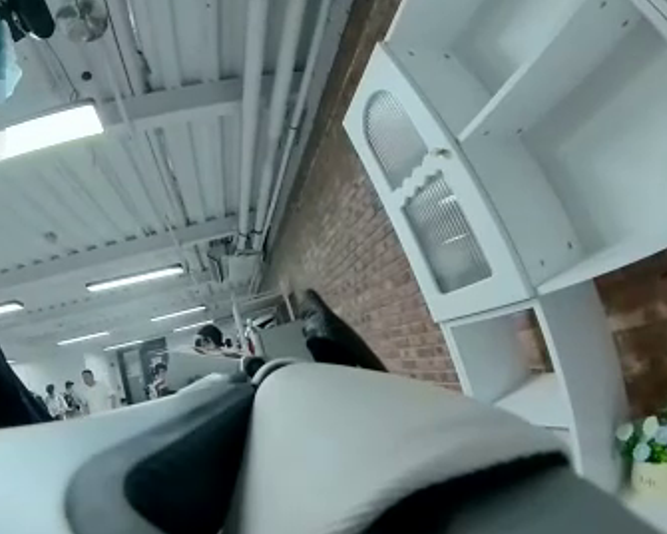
Q: How far from the camera would you say pixel x=289, y=154 is? Roughly is fine.
A: 2.0 metres.
Q: Please determine whether pixel x=421, y=84 is closer to the camera than pixel x=116, y=62.
A: Yep.
Q: What's the distance from my viewpoint to pixel x=391, y=309? Roughly is fine.
A: 1.6 metres.
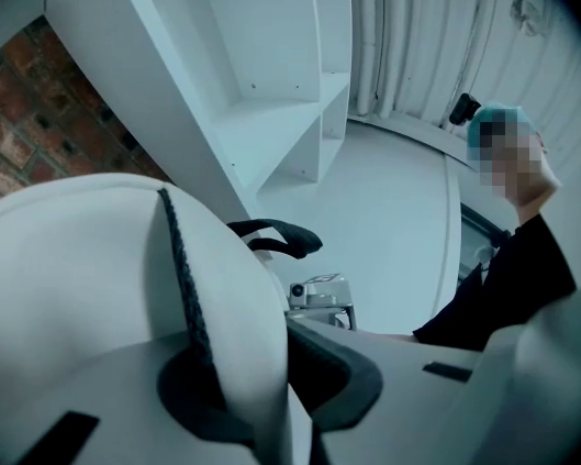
Q: How far from the camera would you say pixel x=306, y=268 is? Roughly is fine.
A: 0.8 metres.
Q: Please determine whether pixel x=412, y=162 is closer to the camera than pixel x=317, y=93.
A: Nope.
Q: What's the distance from my viewpoint to pixel x=185, y=97? Roughly is fine.
A: 0.1 metres.
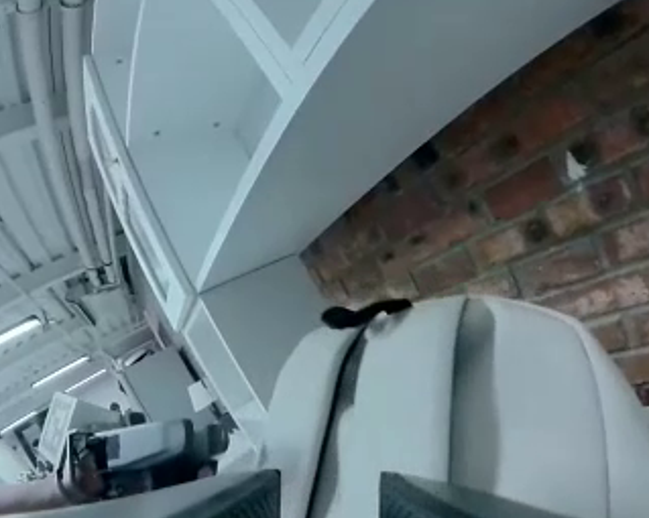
Q: How far from the camera would you say pixel x=224, y=248 is? Roughly is fine.
A: 0.4 metres.
Q: Please determine whether pixel x=446, y=55 is closer to the camera than pixel x=224, y=238.
A: Yep.
Q: What's the distance from my viewpoint to pixel x=271, y=344? Roughly is fine.
A: 0.5 metres.
